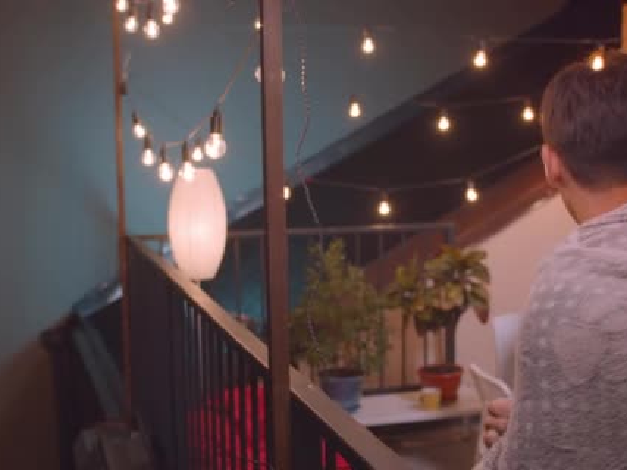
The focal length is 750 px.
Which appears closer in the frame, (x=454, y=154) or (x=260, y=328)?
(x=260, y=328)

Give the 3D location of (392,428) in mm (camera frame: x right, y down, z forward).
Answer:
(444, 1081, 4201)

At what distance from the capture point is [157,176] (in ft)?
16.9

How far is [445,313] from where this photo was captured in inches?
164

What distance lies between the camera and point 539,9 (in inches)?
240

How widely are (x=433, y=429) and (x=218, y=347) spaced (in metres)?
2.73

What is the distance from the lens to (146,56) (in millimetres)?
5015

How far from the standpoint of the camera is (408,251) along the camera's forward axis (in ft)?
16.2

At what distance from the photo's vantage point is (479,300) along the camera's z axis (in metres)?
4.14

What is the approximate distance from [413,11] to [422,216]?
1.63m

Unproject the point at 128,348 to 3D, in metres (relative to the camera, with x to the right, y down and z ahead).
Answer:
(-0.94, 0.58, 3.88)

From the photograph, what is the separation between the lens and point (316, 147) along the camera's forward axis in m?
5.42

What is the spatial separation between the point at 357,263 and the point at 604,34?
313 centimetres

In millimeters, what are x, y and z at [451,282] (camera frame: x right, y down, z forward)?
(760, 263, 4118)

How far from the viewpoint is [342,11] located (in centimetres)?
534

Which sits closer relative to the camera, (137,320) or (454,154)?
(137,320)

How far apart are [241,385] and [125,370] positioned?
2316 mm

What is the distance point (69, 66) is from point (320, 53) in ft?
5.50

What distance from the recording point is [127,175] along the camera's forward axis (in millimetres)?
5071

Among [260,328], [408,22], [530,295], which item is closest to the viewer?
[530,295]

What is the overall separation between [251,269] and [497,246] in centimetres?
182

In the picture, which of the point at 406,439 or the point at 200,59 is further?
the point at 200,59

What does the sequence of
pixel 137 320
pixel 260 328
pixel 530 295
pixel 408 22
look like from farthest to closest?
pixel 408 22 → pixel 260 328 → pixel 137 320 → pixel 530 295
